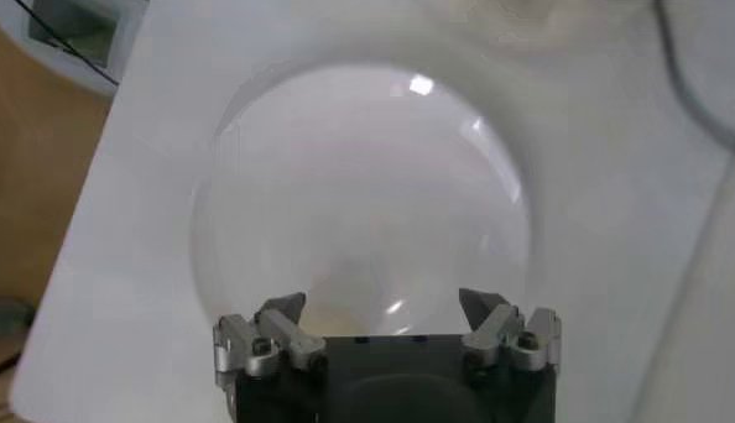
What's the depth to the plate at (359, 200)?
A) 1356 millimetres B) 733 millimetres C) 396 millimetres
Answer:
C)
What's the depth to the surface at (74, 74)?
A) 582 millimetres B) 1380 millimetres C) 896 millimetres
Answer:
C)
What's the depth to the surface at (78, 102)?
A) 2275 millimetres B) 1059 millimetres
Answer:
B)
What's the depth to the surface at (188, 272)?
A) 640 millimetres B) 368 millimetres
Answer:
B)
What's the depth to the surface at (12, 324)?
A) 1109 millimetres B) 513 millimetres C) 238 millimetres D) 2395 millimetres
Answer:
A)
